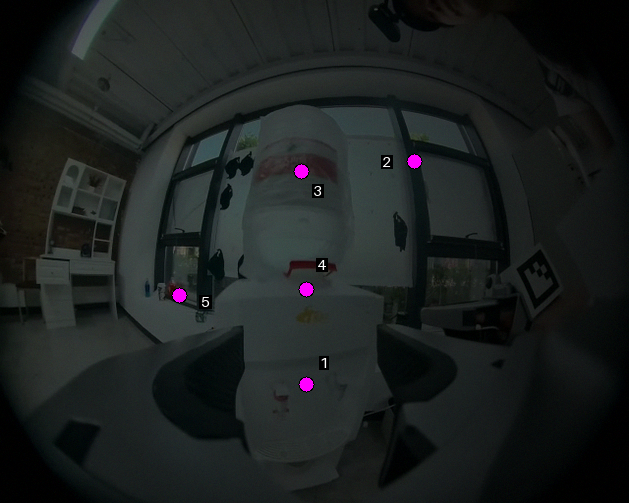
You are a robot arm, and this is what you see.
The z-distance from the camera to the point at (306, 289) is 250mm.
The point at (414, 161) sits 885mm from the camera.
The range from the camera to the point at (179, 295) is 1345mm.
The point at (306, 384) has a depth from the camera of 217mm.
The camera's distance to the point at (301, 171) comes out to 267mm.
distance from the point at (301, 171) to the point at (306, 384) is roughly 403mm
